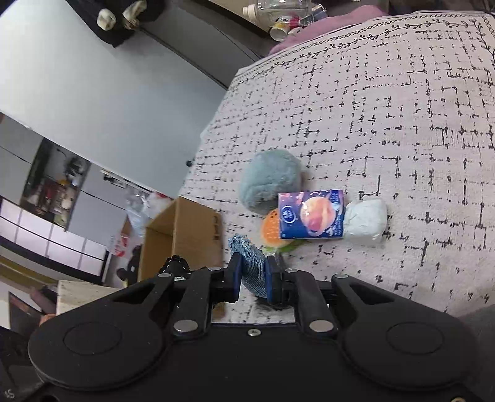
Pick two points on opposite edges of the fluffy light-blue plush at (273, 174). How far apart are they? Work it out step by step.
Actual span ≈ 9.1 cm
Endpoints: (238, 199), (298, 158)
Span in the image = √((298 - 238)² + (199 - 158)²) = 73 px
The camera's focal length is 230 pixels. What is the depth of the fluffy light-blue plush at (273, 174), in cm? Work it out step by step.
Distance from the camera = focal length × actual span / span in the image = 230 × 9.1 / 73 = 28.7 cm
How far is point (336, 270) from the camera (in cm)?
22.6
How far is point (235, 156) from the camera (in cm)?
46.8
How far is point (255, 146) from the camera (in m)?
0.434
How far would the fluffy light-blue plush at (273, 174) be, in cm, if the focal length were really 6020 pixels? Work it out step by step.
Distance from the camera = focal length × actual span / span in the image = 6020 × 9.1 / 73 = 750.4 cm
